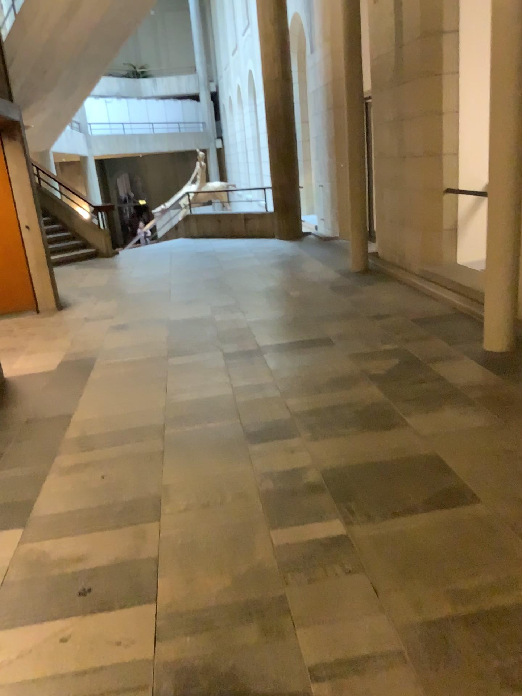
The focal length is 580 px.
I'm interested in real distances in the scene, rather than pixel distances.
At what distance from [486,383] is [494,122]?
1.66m

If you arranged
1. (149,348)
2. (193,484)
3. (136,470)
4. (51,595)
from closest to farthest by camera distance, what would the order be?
(51,595) → (193,484) → (136,470) → (149,348)

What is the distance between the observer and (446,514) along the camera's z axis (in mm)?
2383

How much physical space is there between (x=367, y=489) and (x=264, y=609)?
82 centimetres

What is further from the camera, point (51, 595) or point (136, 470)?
point (136, 470)

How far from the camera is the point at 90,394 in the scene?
407 centimetres

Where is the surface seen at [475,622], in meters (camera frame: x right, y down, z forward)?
(0.68, 0.89, 1.84)

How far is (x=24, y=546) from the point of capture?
2.43 m

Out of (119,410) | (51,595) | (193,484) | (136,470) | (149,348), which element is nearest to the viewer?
(51,595)

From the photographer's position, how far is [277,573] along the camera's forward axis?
7.00ft

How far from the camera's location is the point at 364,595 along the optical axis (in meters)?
1.99

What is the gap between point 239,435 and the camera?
324cm

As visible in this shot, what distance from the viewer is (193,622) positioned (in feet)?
6.38

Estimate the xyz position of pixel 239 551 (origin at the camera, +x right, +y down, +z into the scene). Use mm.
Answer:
(-81, 829, 2279)

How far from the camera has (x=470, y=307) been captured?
4715mm

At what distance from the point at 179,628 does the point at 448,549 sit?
3.35ft

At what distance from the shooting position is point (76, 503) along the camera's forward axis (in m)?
2.72

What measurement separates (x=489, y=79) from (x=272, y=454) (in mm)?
2799

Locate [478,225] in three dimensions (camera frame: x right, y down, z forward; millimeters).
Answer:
(1624, -852, 4320)

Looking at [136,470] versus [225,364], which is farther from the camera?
[225,364]

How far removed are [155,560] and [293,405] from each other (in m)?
1.49

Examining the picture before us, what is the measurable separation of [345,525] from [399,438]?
81 cm
